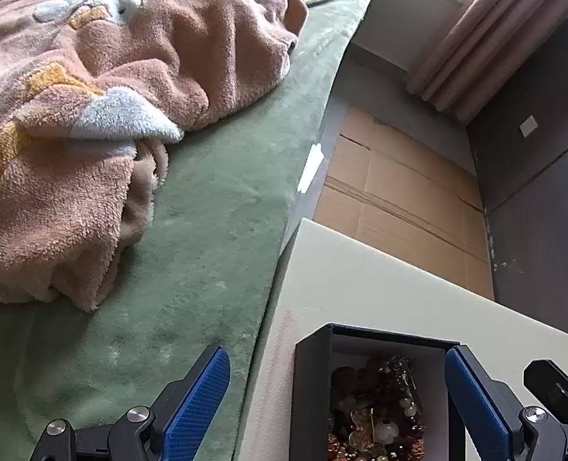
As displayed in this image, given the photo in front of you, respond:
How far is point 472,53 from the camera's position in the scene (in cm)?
109.6

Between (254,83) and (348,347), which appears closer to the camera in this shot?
(348,347)

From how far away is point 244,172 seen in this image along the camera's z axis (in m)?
0.282

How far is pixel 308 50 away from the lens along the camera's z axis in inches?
17.52

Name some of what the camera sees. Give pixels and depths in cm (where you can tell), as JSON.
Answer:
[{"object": "green cover", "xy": [208, 223], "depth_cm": 24.4}, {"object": "black box", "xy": [312, 420], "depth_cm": 15.0}, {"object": "pink fleece blanket", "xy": [73, 109]}, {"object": "pale table", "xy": [385, 280], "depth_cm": 26.7}]

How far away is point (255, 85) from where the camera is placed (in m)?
0.326

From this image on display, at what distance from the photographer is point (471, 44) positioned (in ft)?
3.425

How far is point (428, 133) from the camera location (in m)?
1.306

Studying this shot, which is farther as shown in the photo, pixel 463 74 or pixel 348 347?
pixel 463 74

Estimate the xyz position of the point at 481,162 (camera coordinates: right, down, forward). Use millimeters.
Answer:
(896, -340, 1255)

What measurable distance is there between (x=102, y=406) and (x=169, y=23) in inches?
12.78

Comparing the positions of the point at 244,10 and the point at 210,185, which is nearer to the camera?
the point at 210,185

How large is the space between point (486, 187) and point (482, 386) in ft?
4.507

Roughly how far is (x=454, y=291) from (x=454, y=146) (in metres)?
1.310

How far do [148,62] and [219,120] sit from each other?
0.325 ft

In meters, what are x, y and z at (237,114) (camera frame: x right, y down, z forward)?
(-0.052, -0.122, 0.319)

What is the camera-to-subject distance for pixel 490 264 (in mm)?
974

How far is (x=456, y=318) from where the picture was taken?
0.268 meters
